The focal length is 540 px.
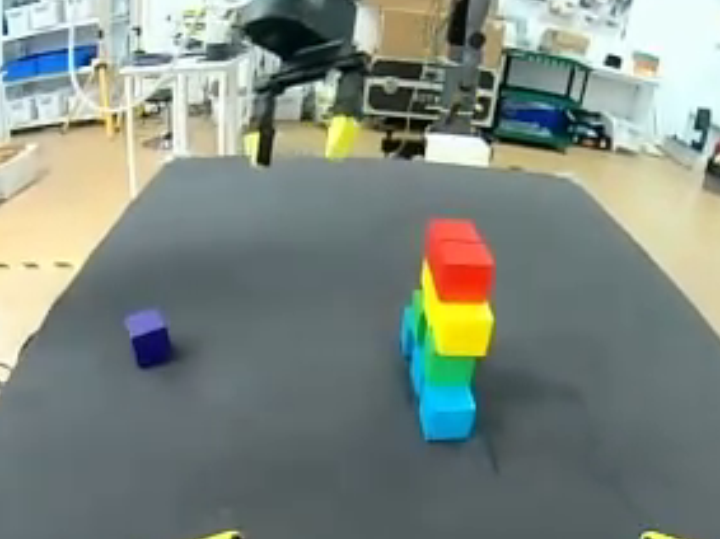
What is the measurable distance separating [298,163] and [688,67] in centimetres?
490.0

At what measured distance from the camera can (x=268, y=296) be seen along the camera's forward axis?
1.621 ft

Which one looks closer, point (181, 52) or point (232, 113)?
point (181, 52)

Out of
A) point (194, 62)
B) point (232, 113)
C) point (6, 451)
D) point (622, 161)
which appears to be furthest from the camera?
point (622, 161)

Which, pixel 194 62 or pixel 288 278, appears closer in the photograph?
pixel 288 278

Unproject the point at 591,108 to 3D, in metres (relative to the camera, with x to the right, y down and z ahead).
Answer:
(1.991, -1.522, 4.376)

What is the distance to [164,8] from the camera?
3.83 meters

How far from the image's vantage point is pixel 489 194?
76.2cm

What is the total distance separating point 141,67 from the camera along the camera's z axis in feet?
6.72

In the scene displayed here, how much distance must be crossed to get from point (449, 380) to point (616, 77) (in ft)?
15.89

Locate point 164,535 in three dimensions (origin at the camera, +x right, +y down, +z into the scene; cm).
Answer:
(-11.9, 14.5, 26.8)

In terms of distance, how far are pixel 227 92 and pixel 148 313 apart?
2.52m

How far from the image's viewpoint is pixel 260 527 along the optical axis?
0.911 feet

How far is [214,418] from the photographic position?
355 mm

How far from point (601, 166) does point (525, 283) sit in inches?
147.89

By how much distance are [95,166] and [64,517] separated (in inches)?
131.84

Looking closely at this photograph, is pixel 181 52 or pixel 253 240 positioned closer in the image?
pixel 253 240

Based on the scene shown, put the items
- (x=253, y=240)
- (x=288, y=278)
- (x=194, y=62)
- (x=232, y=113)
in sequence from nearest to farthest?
(x=288, y=278) < (x=253, y=240) < (x=194, y=62) < (x=232, y=113)

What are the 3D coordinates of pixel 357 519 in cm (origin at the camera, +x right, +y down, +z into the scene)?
(-0.5, 14.2, 28.5)

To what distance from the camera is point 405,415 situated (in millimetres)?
364

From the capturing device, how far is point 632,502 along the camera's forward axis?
0.29 m

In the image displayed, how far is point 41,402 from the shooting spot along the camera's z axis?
13.93 inches

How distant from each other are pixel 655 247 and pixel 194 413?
2.77 m
